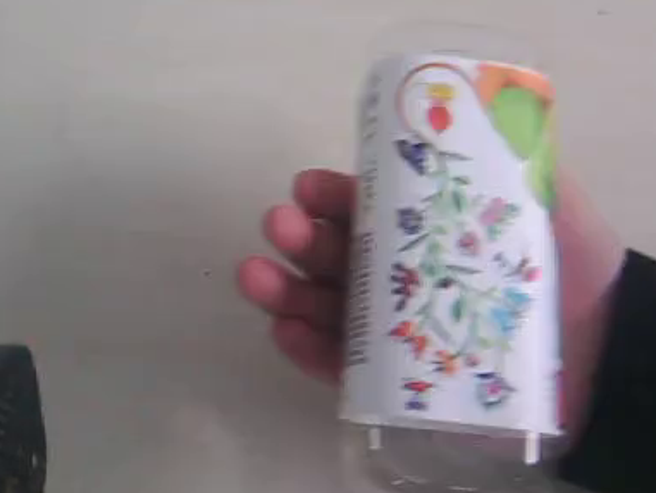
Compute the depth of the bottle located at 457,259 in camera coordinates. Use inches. approx. 8.6 inches
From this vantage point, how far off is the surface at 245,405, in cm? approx. 36.7 centimetres
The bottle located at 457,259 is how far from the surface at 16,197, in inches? approx. 9.7 inches
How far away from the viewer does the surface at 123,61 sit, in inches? approx. 16.4 inches
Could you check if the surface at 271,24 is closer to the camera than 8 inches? no
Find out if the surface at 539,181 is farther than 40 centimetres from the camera no
